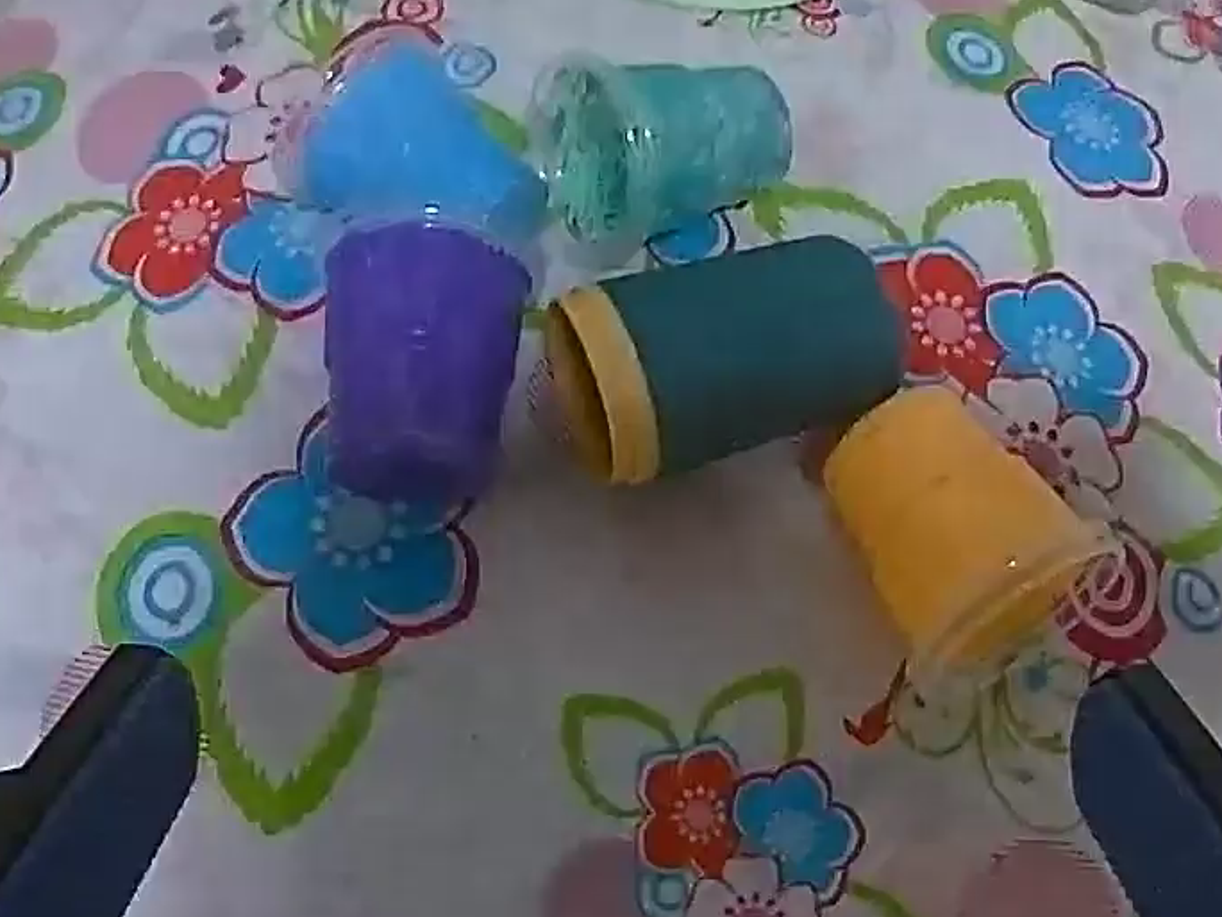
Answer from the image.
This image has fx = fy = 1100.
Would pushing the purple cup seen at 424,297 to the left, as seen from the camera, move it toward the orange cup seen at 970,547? No.
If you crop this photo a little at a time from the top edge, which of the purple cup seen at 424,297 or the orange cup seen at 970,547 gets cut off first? The purple cup.
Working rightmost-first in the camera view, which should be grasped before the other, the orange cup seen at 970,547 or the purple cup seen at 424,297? The orange cup.
